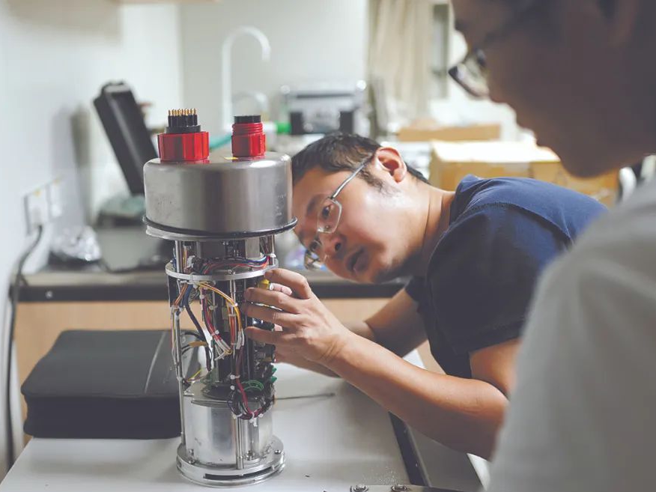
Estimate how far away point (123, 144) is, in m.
2.152
